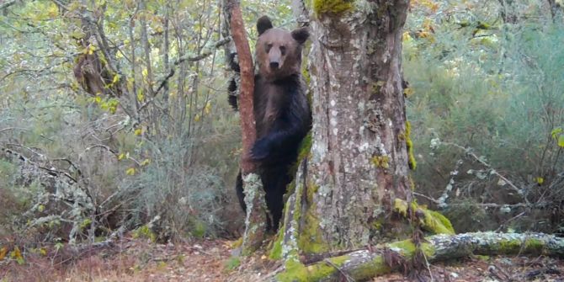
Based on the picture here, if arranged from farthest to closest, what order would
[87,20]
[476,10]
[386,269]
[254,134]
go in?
[476,10] → [87,20] → [254,134] → [386,269]

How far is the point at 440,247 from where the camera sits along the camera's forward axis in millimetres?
5703

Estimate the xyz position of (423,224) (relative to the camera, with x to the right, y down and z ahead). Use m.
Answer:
(1.27, 0.74, 6.18)

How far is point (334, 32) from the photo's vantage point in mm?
5500

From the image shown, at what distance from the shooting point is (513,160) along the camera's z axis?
8.48m

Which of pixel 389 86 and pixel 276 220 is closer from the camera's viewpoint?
pixel 389 86

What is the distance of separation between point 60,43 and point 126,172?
2154 mm

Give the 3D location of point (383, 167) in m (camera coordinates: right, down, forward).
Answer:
(0.87, 0.23, 5.92)

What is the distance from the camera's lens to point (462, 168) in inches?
354

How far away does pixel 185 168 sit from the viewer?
8469 millimetres

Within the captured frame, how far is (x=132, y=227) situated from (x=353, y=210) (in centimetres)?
414

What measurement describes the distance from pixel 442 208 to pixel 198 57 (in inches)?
137

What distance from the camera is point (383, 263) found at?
215 inches

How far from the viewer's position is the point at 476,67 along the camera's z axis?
34.0 ft

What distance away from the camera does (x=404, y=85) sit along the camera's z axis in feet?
20.9

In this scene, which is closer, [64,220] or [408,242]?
[408,242]

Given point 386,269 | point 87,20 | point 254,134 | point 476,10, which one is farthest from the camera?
point 476,10

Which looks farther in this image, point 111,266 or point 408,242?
point 111,266

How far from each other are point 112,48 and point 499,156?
512 cm

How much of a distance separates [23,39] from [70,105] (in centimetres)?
133

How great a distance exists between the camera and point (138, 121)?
8.42m

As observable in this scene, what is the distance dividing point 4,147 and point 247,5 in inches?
150

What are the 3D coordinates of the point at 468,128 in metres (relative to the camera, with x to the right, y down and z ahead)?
(2.42, -0.16, 8.97)
